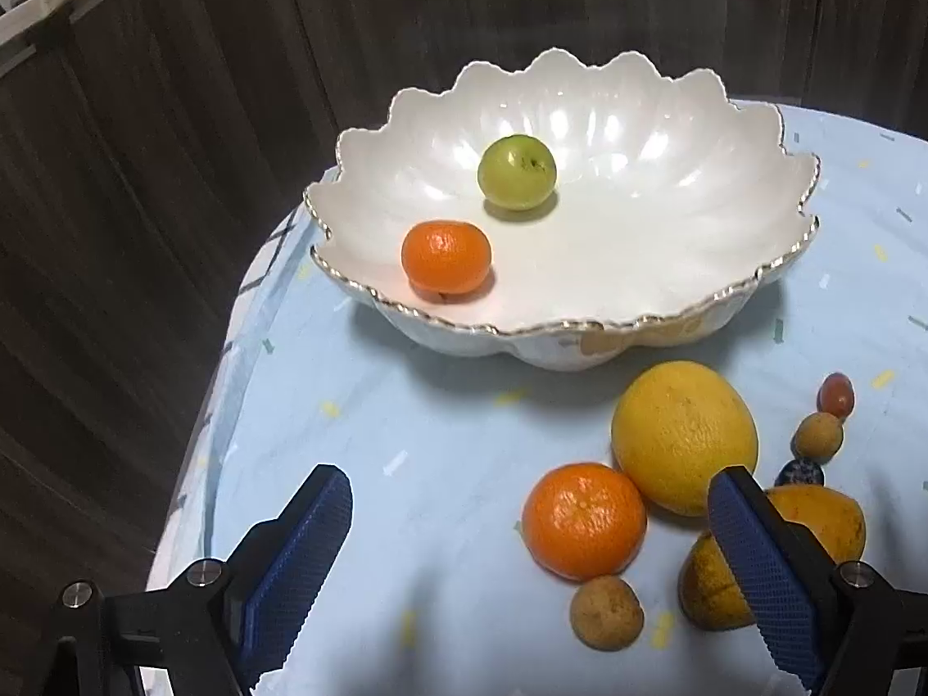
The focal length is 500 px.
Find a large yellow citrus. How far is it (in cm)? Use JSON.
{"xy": [681, 422], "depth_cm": 16.7}
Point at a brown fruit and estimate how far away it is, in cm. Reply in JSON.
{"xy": [604, 607], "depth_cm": 15.2}
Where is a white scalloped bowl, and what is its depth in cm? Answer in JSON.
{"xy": [672, 212], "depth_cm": 30.6}
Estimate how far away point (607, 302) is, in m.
0.261
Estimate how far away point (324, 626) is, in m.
0.170
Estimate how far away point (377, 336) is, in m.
0.267
